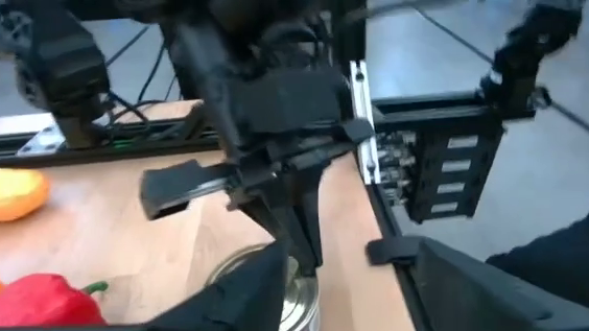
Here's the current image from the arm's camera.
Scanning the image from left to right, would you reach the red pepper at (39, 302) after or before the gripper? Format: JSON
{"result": "before"}
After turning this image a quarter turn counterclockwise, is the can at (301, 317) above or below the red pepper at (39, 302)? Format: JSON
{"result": "above"}
